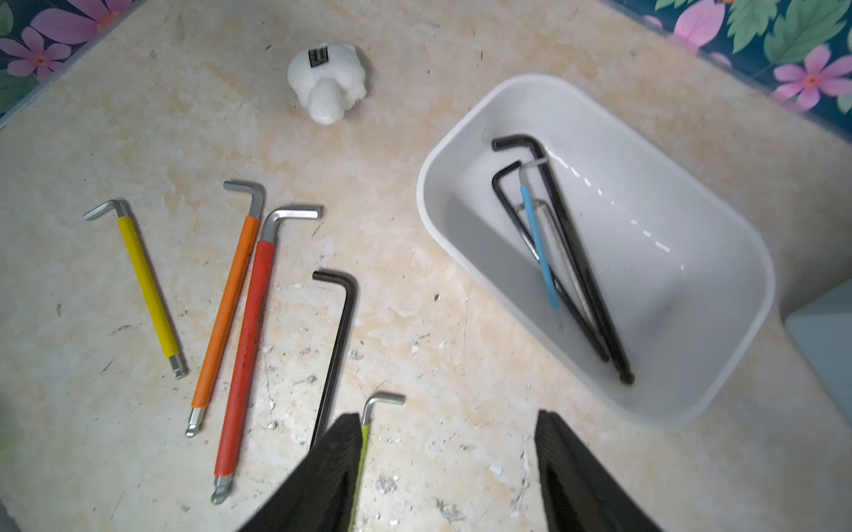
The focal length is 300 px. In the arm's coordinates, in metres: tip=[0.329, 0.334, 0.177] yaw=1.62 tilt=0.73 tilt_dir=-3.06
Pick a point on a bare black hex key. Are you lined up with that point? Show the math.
Bare black hex key: pixel (340, 341)
Where the gripper would land, going straight down: (439, 379)
Gap right in the picture: about -0.086 m
Gap up in the picture: about 0.029 m
Picture right, in the arm's axes = (cos(yaw), sin(yaw)) = (cos(1.62), sin(1.62)) = (-0.049, 0.999)
Picture up, in the arm's axes = (-sin(yaw), cos(yaw)) = (-0.999, -0.049)
Move = gap right * picture right + gap up * picture up = -0.086 * (-0.049, 0.999) + 0.029 * (-0.999, -0.049) = (-0.025, -0.087) m
Goal = tip + move = (0.329, 0.334) + (-0.025, -0.087) = (0.304, 0.247) m
Distance to move = sqrt((-0.025)^2 + (-0.087)^2) = 0.091 m
Lined up (within 0.02 m)? 0.091 >= 0.02, so no
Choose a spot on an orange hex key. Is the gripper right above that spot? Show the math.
Orange hex key: pixel (226, 313)
Where the gripper would land, going straight down: (439, 379)
Gap right in the picture: about -0.186 m
Gap up in the picture: about 0.051 m
Picture right, in the arm's axes = (cos(yaw), sin(yaw)) = (cos(1.62), sin(1.62)) = (-0.049, 0.999)
Picture up, in the arm's axes = (-sin(yaw), cos(yaw)) = (-0.999, -0.049)
Move = gap right * picture right + gap up * picture up = -0.186 * (-0.049, 0.999) + 0.051 * (-0.999, -0.049) = (-0.042, -0.188) m
Goal = tip + move = (0.329, 0.334) + (-0.042, -0.188) = (0.287, 0.146) m
Distance to move = sqrt((-0.042)^2 + (-0.188)^2) = 0.193 m
Lined up (within 0.02 m)? 0.193 >= 0.02, so no
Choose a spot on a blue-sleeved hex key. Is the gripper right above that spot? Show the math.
Blue-sleeved hex key: pixel (539, 244)
Where the gripper would land, going straight down: (439, 379)
Gap right in the picture: about 0.088 m
Gap up in the picture: about 0.107 m
Picture right, in the arm's axes = (cos(yaw), sin(yaw)) = (cos(1.62), sin(1.62)) = (-0.049, 0.999)
Picture up, in the arm's axes = (-sin(yaw), cos(yaw)) = (-0.999, -0.049)
Move = gap right * picture right + gap up * picture up = 0.088 * (-0.049, 0.999) + 0.107 * (-0.999, -0.049) = (-0.111, 0.083) m
Goal = tip + move = (0.329, 0.334) + (-0.111, 0.083) = (0.218, 0.417) m
Distance to move = sqrt((-0.111)^2 + 0.083^2) = 0.139 m
Lined up (within 0.02 m)? 0.139 >= 0.02, so no
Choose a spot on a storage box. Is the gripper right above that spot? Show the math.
Storage box: pixel (691, 276)
Where the gripper would land, going straight down: (439, 379)
Gap right in the picture: about 0.212 m
Gap up in the picture: about 0.079 m
Picture right, in the arm's axes = (cos(yaw), sin(yaw)) = (cos(1.62), sin(1.62)) = (-0.049, 0.999)
Picture up, in the arm's axes = (-sin(yaw), cos(yaw)) = (-0.999, -0.049)
Move = gap right * picture right + gap up * picture up = 0.212 * (-0.049, 0.999) + 0.079 * (-0.999, -0.049) = (-0.089, 0.208) m
Goal = tip + move = (0.329, 0.334) + (-0.089, 0.208) = (0.240, 0.542) m
Distance to move = sqrt((-0.089)^2 + 0.208^2) = 0.226 m
Lined up (within 0.02 m)? 0.226 >= 0.02, so no
